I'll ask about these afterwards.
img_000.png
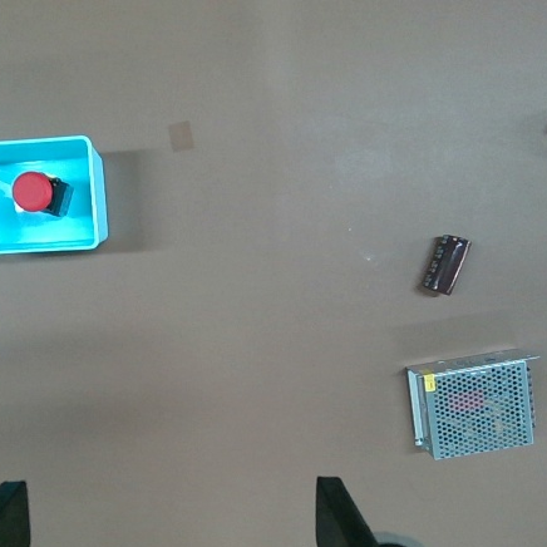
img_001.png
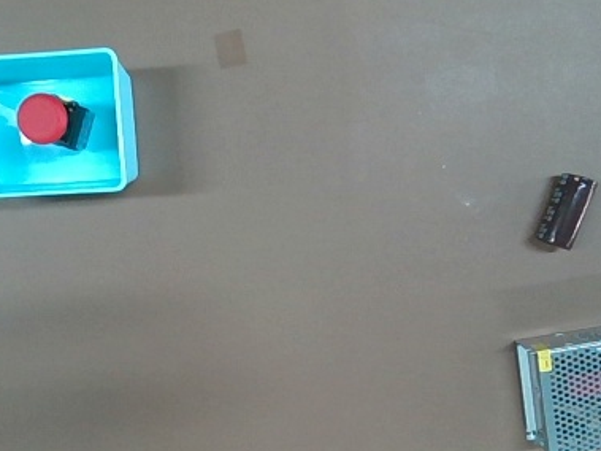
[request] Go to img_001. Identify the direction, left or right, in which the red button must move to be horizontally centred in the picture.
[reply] right
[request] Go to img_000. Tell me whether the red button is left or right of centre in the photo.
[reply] left
